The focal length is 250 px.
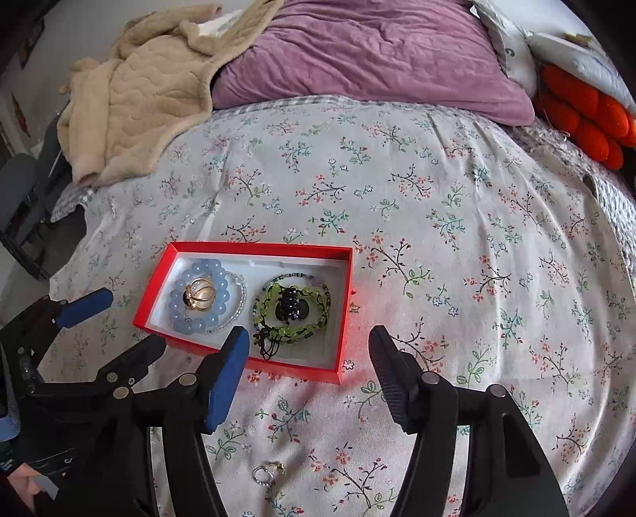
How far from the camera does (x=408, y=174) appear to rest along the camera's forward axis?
277 mm

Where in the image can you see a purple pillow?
[378, 56]

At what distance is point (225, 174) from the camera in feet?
1.081

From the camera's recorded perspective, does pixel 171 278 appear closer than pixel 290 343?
No

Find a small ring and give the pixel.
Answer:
(268,473)

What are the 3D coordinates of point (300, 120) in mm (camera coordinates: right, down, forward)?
(-17, -241, 344)

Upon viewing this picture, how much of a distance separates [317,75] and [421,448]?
1.967 ft

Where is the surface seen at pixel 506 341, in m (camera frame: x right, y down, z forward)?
(0.175, 0.065, 0.160)

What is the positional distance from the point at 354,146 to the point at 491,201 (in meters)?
0.197

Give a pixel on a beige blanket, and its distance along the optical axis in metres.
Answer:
(139,107), 0.435 metres

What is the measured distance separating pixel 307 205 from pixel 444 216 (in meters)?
0.161

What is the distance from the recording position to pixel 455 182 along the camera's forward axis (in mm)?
255

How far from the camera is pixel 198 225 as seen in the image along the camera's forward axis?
29.3cm

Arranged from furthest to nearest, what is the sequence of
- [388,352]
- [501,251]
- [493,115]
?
1. [493,115]
2. [501,251]
3. [388,352]

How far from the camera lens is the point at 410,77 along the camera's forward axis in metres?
0.368

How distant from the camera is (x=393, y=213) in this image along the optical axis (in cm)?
25.5

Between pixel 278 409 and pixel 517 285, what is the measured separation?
255 millimetres

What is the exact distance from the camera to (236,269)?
0.211 metres

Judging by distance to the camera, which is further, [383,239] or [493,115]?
[493,115]

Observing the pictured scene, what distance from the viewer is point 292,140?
32.0 centimetres
